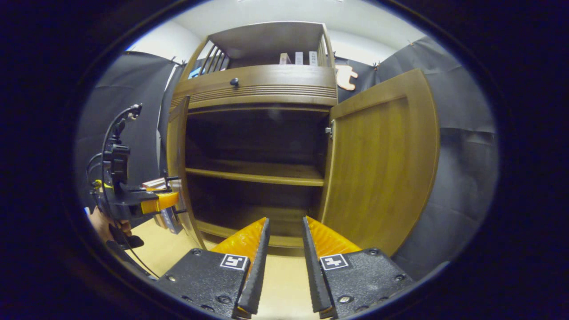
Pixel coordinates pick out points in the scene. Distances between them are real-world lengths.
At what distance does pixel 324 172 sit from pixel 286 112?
0.256 meters

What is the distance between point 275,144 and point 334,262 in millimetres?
721

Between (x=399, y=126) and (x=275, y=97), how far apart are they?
0.327 meters

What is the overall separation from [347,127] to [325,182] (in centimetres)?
21.4

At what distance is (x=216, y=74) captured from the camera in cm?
36.6

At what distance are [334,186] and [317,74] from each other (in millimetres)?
381

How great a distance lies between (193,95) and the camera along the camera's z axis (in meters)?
0.377

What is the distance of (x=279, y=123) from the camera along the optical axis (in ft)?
2.427

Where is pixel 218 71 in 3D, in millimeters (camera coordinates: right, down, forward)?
(-238, -367, 365)

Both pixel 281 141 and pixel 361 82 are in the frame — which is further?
pixel 361 82

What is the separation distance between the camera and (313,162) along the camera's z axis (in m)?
0.725

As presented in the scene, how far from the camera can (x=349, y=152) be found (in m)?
0.290

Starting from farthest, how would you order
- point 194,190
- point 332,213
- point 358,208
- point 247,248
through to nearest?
point 194,190, point 332,213, point 358,208, point 247,248

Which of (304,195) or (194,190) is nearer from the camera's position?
(194,190)

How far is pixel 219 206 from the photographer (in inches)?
30.45

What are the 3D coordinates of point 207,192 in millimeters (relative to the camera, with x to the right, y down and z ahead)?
(-463, 195, 746)

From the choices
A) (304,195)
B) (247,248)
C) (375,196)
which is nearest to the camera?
(247,248)

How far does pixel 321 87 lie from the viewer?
36.0cm

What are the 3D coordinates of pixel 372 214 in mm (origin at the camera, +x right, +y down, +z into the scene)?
(143, 94, 189)

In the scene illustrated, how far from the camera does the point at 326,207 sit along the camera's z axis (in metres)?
0.405

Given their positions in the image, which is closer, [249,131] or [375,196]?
[375,196]

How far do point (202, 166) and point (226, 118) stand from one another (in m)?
0.260

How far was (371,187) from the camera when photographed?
8.04 inches
